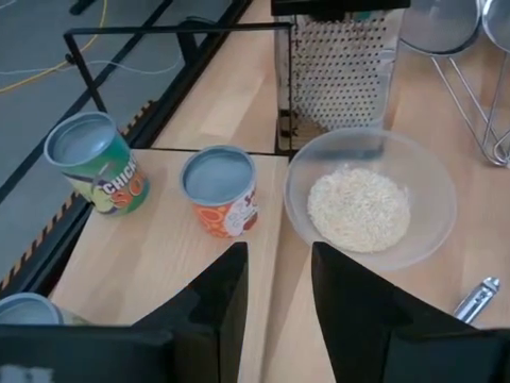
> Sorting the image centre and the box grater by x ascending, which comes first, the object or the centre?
the centre
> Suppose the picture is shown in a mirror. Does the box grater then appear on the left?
yes
